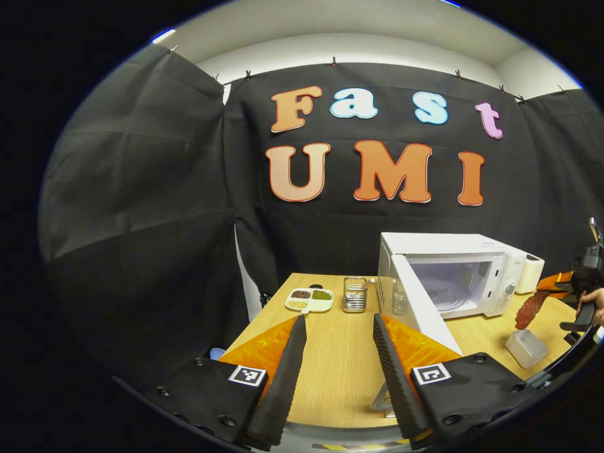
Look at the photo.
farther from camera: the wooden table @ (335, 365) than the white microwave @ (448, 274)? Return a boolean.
false
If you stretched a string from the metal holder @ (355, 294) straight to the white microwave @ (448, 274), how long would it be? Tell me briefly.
A string stretched from the metal holder @ (355, 294) to the white microwave @ (448, 274) would measure 35 centimetres.
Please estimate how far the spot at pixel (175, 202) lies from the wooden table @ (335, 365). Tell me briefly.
The distance separating the spot at pixel (175, 202) and the wooden table @ (335, 365) is roughly 91 centimetres.
